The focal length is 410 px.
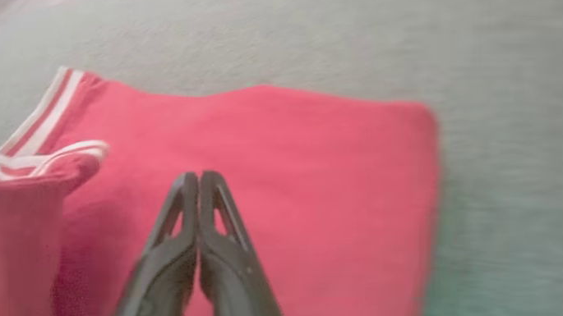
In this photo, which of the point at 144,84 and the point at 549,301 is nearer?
the point at 549,301

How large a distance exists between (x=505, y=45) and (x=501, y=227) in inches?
3.85

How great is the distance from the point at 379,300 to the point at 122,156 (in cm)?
11.8

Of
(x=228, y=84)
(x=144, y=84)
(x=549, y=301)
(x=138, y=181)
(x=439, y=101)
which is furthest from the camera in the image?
(x=144, y=84)

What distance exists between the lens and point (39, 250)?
4.35 inches

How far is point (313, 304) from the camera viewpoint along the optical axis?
0.411 feet

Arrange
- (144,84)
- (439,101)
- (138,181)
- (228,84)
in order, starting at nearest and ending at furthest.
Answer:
1. (138,181)
2. (439,101)
3. (228,84)
4. (144,84)

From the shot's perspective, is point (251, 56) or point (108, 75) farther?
point (108, 75)

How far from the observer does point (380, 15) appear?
24.9 centimetres

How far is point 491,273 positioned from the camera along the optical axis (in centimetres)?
14.7

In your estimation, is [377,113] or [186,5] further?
[186,5]

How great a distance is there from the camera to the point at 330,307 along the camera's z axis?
124 mm

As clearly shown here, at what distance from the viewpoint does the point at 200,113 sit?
0.176 meters

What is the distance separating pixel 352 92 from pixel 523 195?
0.084m

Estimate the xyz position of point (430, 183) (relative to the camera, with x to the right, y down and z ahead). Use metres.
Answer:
(0.047, 0.008, 0.144)

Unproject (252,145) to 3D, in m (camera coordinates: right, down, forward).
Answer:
(-0.012, -0.005, 0.160)

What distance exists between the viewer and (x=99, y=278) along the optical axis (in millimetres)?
144

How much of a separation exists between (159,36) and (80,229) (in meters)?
0.196

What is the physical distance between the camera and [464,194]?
165 millimetres

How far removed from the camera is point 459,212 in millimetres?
161

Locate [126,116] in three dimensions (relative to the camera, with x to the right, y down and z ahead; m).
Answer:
(-0.080, -0.022, 0.198)

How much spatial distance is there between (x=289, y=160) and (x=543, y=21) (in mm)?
150
